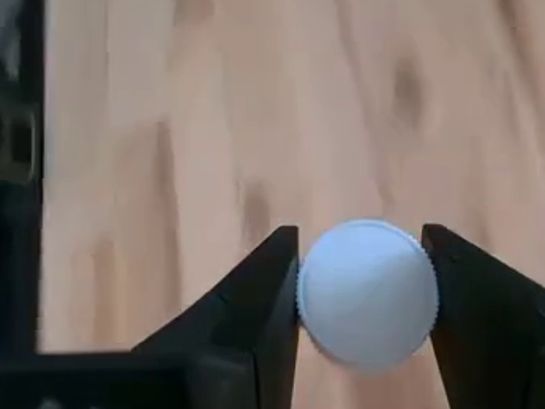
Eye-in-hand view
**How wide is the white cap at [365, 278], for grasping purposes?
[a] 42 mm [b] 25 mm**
b

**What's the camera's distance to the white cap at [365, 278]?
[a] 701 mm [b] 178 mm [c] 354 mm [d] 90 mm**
d

